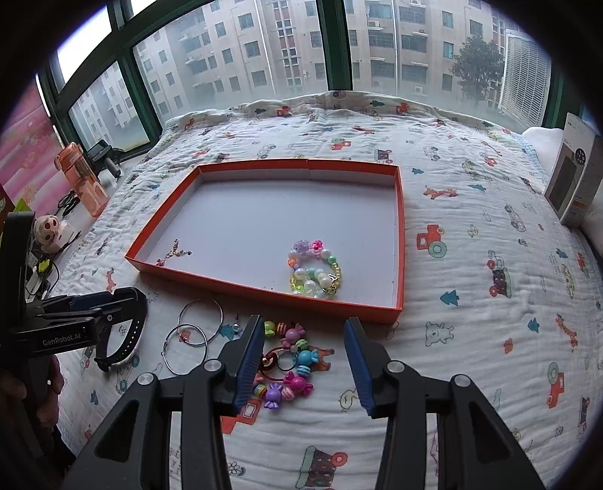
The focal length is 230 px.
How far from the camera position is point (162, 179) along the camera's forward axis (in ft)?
1.32

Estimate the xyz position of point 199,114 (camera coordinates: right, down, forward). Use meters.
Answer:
(-0.292, -0.412, 0.510)

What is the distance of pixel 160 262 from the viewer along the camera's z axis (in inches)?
9.84

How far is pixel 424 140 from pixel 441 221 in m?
0.22

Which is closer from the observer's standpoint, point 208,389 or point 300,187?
point 208,389

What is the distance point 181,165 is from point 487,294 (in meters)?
0.55

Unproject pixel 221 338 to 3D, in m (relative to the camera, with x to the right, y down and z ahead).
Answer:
(-0.070, 0.067, 0.184)

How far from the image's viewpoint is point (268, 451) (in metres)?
0.12

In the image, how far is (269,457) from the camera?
0.12 meters

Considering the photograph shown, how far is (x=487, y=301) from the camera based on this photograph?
164mm

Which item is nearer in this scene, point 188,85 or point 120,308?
point 120,308

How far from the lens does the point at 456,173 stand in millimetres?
281

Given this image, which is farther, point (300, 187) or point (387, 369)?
point (300, 187)

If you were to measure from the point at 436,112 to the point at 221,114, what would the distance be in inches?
21.54

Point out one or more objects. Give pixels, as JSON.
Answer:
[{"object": "candy-bead bracelet", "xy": [288, 362]}]

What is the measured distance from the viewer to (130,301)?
0.19 m

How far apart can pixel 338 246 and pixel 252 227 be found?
102mm

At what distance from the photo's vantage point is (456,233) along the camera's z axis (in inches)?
8.49
